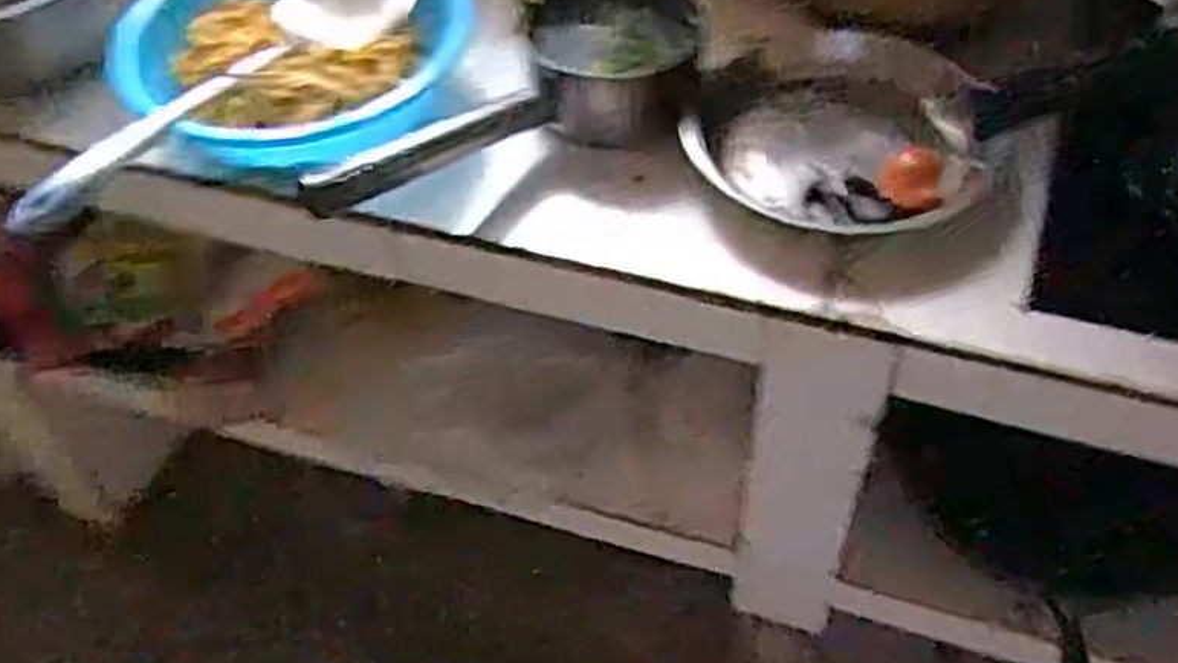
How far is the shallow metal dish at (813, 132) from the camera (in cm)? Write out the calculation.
Endpoints: (680, 148), (979, 148)
Actual size ≈ 22.6 cm
Size in pixels = 979 − 680 = 299 px
Focal length ≈ 1080 px
Depth = focal length × actual size ÷ size in pixels = 1080 × 22.6 ÷ 299 = 81.6 cm
